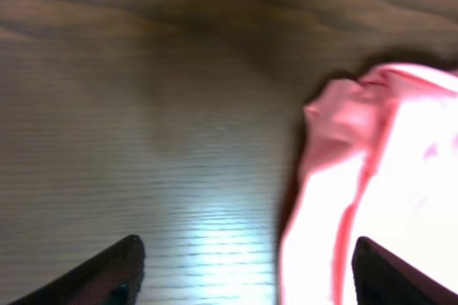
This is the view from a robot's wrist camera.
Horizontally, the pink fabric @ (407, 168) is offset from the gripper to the right.
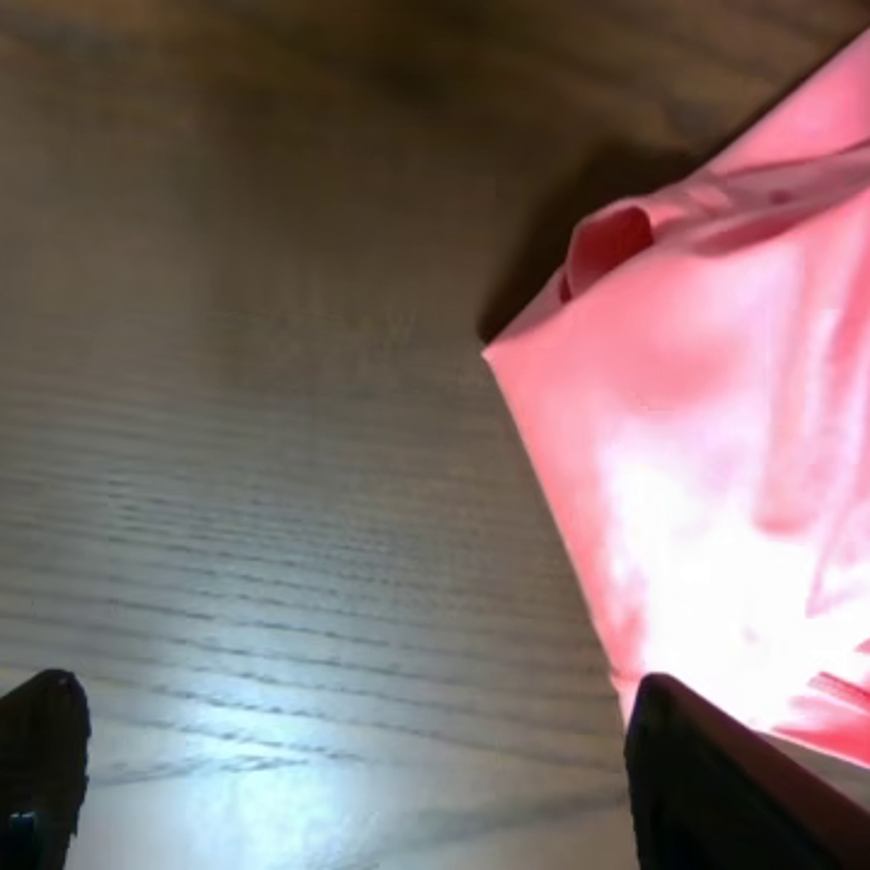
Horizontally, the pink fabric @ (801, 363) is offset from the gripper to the right.
